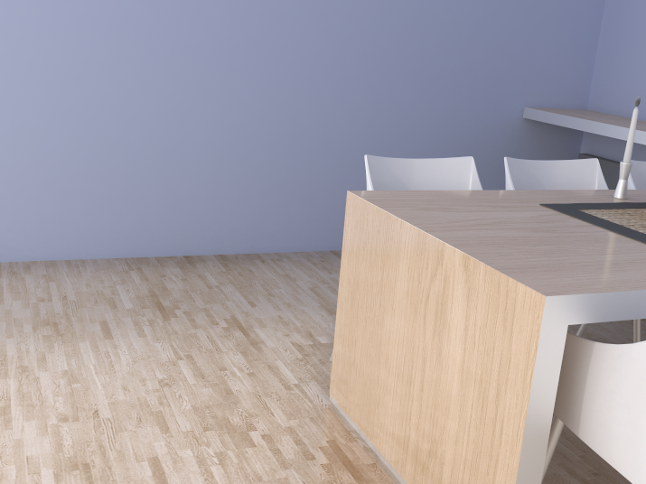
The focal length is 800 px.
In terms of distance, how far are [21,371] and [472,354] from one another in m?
1.62

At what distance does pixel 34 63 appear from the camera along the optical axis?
3647 mm

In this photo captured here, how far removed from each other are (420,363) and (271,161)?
7.51ft

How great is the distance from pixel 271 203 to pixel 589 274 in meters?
2.63

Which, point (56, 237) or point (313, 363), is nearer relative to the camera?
point (313, 363)

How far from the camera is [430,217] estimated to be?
2.24 metres

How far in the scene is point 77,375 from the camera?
2.72m

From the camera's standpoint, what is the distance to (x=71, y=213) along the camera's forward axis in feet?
12.8

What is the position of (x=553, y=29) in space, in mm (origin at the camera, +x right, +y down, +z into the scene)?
(1331, -1229, 4635)

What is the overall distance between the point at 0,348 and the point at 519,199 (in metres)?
1.90

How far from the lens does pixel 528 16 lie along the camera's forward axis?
179 inches

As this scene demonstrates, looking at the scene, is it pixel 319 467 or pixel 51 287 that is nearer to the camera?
pixel 319 467

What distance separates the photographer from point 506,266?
5.93 feet

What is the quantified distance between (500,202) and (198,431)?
117cm

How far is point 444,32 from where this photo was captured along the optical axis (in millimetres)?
4376

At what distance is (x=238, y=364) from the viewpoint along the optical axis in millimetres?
2911

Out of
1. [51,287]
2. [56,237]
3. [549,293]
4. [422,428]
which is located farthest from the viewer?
[56,237]

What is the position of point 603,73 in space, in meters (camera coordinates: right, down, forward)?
(1.66, -1.00, 4.74)

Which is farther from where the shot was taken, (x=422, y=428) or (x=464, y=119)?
(x=464, y=119)

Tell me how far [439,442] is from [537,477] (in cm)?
32

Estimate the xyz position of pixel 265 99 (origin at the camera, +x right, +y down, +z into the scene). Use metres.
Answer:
(-0.30, -0.73, 4.10)

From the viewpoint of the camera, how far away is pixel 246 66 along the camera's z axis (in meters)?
4.02

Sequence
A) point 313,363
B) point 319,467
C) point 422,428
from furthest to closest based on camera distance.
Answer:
1. point 313,363
2. point 319,467
3. point 422,428
